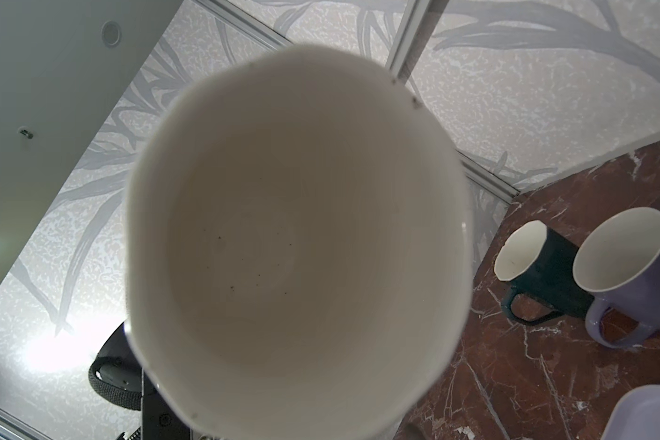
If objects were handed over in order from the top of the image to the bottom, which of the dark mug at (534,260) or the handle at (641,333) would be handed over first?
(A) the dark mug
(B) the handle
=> A
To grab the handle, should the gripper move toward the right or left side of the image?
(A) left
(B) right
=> B
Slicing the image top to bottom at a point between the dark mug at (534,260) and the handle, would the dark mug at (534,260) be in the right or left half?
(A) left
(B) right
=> A
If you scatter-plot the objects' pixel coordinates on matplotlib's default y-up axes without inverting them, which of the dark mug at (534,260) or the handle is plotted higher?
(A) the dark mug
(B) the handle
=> B
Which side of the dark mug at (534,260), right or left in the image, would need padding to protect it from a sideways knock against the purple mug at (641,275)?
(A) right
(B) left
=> A
